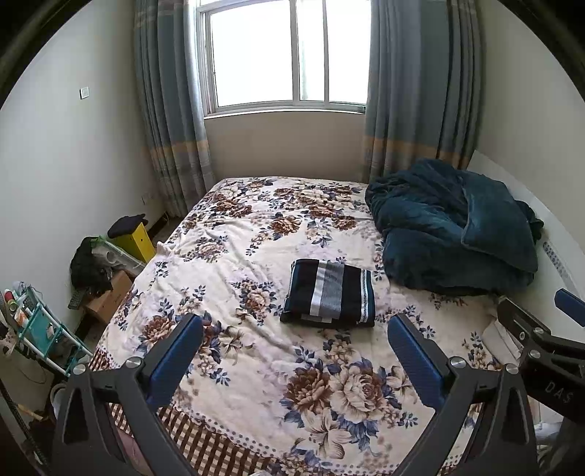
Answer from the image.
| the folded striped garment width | 39.1 centimetres |
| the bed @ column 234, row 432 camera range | 51.1 centimetres |
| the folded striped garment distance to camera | 96.2 centimetres |
